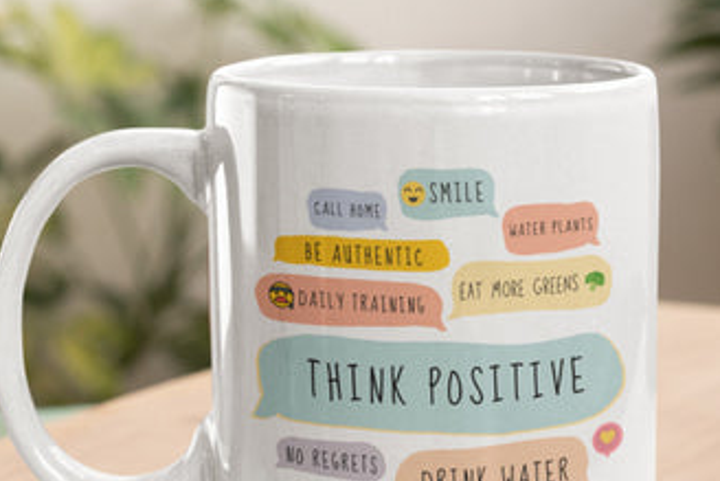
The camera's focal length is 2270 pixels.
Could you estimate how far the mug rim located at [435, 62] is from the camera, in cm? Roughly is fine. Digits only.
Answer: 46
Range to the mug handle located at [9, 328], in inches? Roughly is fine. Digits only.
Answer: 16
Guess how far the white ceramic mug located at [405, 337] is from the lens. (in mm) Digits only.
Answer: 392
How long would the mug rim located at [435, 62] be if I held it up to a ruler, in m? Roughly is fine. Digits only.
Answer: 0.09
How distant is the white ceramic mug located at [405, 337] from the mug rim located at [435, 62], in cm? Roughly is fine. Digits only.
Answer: 9
